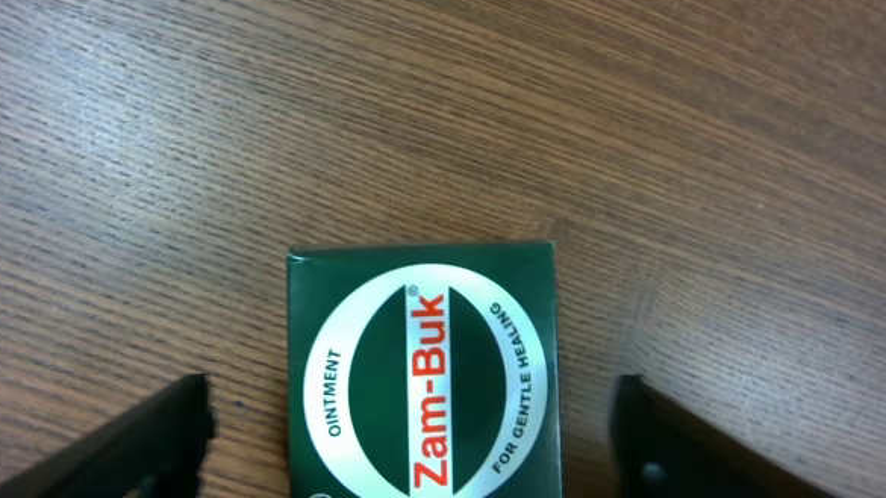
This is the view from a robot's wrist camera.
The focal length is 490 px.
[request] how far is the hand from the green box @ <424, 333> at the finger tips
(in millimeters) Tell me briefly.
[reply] The separation between the fingertips and the green box @ <424, 333> measures 18 millimeters.
